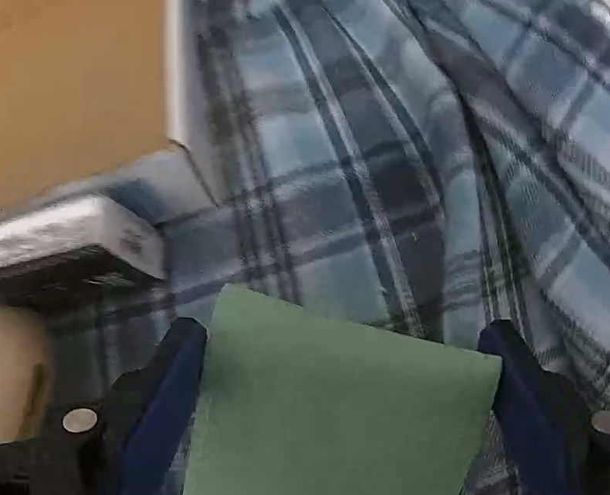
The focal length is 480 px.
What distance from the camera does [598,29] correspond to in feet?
0.461

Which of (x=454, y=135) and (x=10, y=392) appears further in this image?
(x=454, y=135)

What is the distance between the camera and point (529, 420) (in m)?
0.082

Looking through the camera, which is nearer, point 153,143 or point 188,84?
point 188,84

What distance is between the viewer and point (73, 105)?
20.5 cm

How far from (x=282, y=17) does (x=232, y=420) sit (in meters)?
0.178

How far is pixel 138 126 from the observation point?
0.634ft

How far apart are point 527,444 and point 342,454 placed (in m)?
0.043

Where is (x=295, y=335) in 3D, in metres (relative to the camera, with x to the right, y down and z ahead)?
(-0.002, 0.020, 0.109)

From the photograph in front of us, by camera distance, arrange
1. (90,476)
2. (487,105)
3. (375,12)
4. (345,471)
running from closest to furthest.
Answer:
(90,476), (345,471), (487,105), (375,12)

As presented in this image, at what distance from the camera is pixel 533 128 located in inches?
5.81

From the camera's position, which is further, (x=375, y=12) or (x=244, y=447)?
(x=375, y=12)

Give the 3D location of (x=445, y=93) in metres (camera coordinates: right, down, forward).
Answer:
(0.050, -0.055, 0.159)

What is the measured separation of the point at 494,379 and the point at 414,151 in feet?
0.308

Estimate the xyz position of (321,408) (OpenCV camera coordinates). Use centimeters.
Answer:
(0.3, 3.8, 10.7)

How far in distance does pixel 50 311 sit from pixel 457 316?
0.489 feet

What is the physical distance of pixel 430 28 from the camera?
0.569 feet

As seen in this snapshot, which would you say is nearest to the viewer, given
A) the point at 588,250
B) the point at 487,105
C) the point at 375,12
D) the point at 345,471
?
the point at 345,471

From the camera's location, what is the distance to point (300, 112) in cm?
18.6

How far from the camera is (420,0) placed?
6.79 inches

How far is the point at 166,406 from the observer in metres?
0.090

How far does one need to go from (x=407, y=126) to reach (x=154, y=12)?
0.499 feet

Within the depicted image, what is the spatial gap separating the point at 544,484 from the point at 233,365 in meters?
0.073
